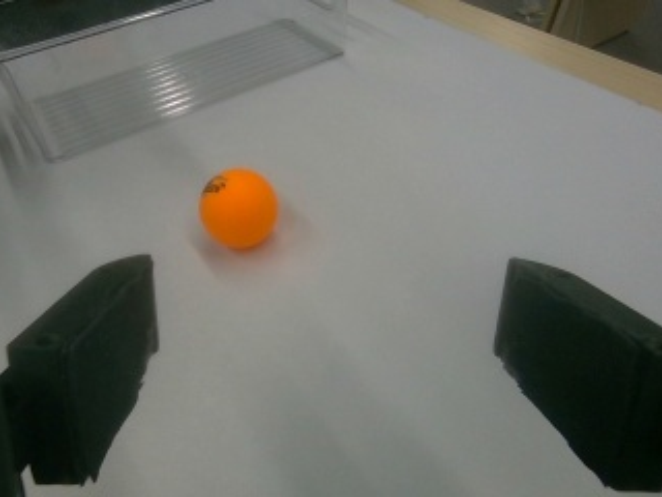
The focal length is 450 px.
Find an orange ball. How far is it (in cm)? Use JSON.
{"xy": [238, 199], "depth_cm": 21.5}
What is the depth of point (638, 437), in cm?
6.6
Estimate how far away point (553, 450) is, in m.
0.168
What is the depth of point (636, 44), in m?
1.622
